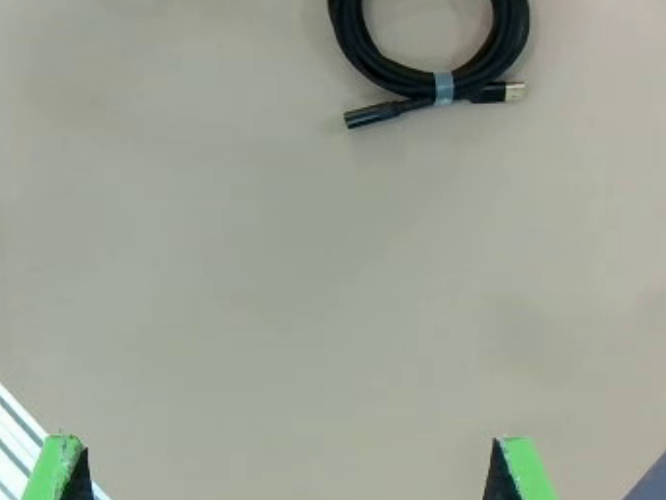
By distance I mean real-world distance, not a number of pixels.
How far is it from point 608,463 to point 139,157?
0.359 meters

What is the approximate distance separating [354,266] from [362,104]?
0.100 metres

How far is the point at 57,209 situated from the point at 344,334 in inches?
7.83

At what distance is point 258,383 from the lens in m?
0.426

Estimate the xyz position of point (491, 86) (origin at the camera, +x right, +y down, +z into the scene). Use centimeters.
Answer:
(9.9, -10.1, 42.6)

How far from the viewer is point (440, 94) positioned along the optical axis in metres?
0.419

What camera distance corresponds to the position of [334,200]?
43.3 cm

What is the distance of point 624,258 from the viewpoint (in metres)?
0.431

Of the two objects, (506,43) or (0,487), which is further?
(0,487)

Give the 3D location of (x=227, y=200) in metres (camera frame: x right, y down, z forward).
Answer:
(-0.064, -0.031, 0.432)

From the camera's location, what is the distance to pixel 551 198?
43.3 cm

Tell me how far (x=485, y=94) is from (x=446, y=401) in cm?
18.9

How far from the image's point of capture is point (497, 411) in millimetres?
426

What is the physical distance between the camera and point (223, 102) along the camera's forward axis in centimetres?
43.6

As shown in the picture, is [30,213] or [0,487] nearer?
[30,213]

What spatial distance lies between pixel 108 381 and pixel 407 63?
0.275m

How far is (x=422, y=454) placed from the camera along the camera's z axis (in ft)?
1.394

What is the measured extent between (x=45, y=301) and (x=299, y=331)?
0.164m

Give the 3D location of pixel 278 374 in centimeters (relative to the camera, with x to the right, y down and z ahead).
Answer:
(-3.3, 7.5, 42.7)

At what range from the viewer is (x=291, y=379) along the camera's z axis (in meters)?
0.427
